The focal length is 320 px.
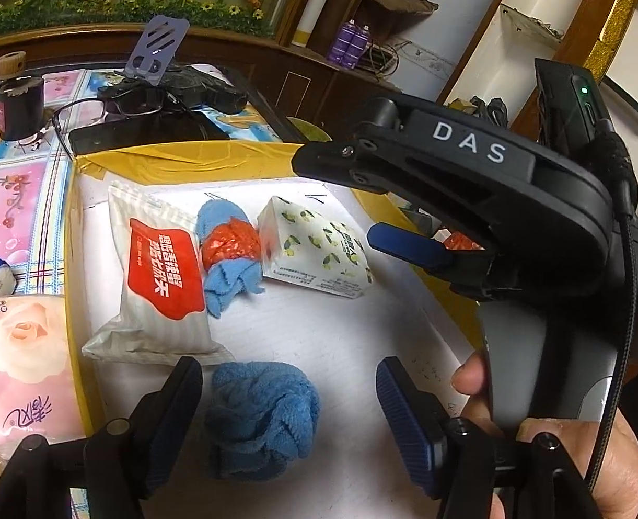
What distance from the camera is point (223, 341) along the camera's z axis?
16.4cm

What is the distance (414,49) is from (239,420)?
1.69 m

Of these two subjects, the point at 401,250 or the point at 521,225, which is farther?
the point at 401,250

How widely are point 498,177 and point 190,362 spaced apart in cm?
11.1

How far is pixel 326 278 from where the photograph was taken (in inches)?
7.86

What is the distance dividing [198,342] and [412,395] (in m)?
0.09

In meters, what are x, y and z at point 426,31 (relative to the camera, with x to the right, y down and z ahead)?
(0.546, -1.104, 1.207)

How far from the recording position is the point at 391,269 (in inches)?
10.26

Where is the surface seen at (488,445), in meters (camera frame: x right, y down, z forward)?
(0.045, 0.046, 0.064)

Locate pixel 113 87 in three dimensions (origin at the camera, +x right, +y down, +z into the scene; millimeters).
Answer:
(-231, -204, 276)

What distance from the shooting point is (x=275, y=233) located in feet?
0.61

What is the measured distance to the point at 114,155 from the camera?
179 millimetres

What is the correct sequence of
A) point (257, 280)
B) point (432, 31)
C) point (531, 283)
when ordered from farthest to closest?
point (432, 31), point (257, 280), point (531, 283)

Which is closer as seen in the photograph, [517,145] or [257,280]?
[517,145]

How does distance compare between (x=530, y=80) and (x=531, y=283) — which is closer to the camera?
(x=531, y=283)

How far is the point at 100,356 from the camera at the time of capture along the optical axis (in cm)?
10.1

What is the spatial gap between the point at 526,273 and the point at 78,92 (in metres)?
0.50

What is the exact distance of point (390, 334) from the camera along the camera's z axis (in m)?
0.21

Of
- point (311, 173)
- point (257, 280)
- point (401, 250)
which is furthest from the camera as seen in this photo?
point (401, 250)

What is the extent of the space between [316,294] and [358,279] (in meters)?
0.03

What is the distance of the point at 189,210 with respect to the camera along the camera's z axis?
222 mm

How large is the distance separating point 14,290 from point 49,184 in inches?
4.23

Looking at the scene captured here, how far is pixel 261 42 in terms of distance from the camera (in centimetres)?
105.9
